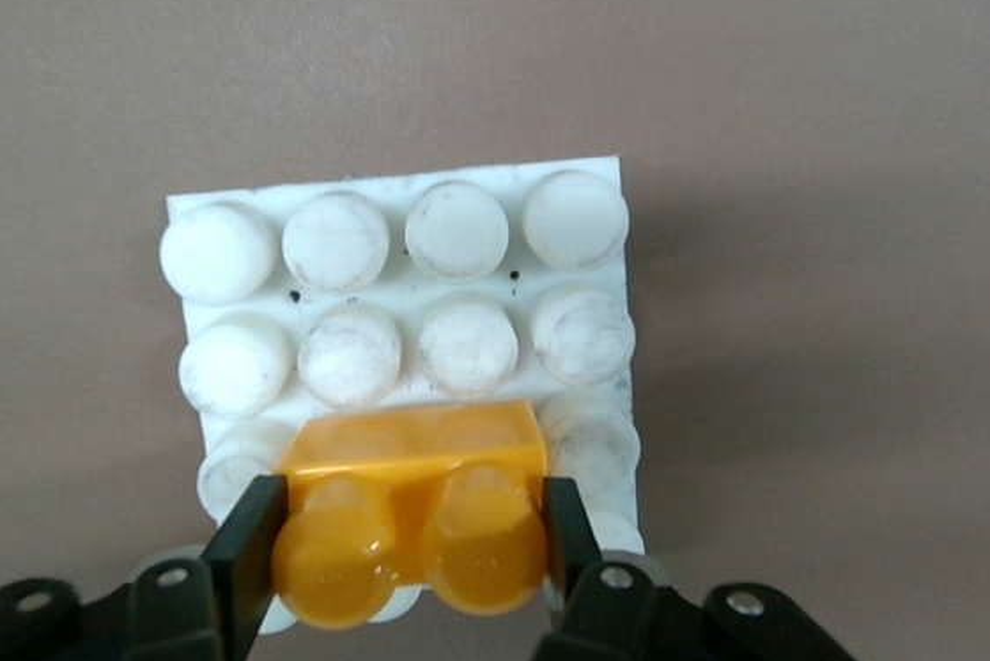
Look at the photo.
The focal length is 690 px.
The yellow block seen at column 406, row 495 is roughly 5.4 centimetres across.
